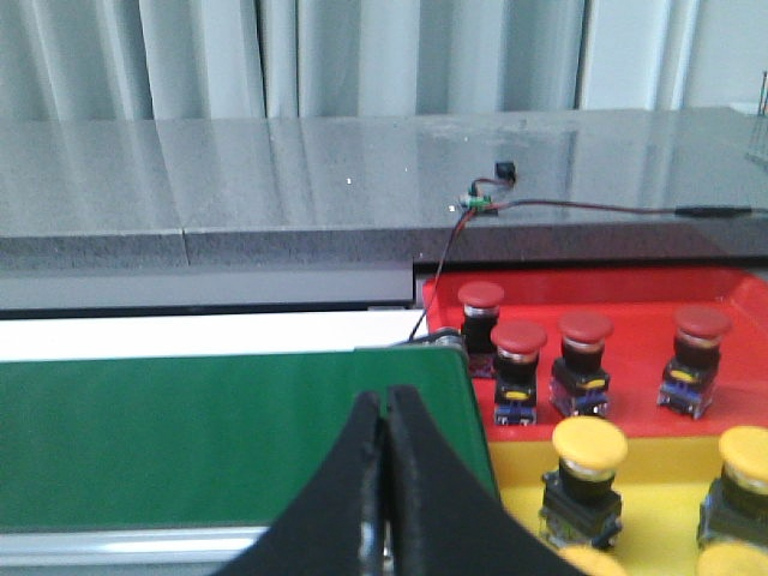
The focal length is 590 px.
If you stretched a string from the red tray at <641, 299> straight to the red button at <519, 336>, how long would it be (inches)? 10.1 in
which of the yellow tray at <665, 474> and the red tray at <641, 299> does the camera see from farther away the red tray
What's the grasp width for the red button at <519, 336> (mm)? 37 mm
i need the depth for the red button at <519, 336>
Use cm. 40.4 cm
